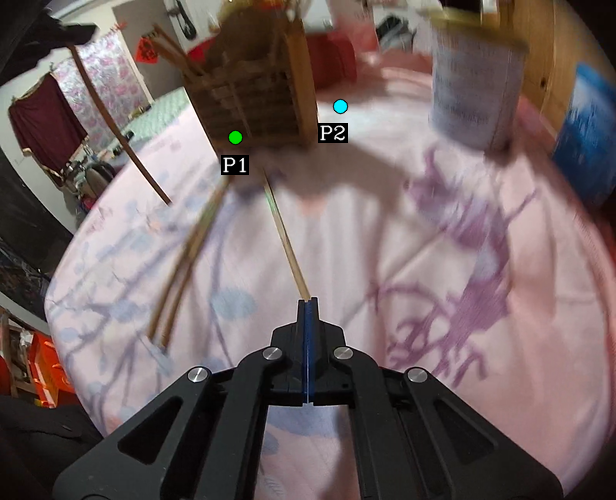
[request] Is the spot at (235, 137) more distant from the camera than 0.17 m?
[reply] yes
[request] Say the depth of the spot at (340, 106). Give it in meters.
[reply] Depth: 0.325 m.
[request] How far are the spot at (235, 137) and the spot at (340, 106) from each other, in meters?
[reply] Close to 0.173 m.
